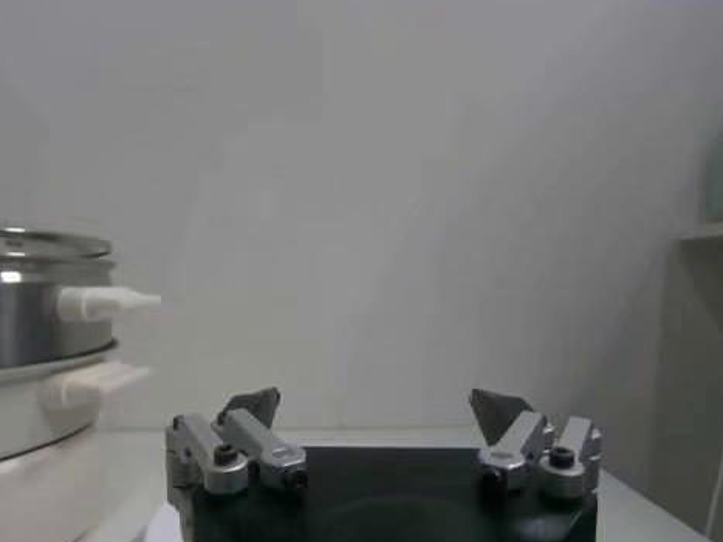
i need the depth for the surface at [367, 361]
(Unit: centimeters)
About 70.9 centimeters
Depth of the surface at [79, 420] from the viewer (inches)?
About 15.0 inches
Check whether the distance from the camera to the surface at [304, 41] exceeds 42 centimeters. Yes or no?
Yes
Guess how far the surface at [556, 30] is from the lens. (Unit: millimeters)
About 738 millimeters
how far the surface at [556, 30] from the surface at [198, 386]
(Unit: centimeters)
About 71.5 centimeters
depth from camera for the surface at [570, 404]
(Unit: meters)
About 0.744 meters
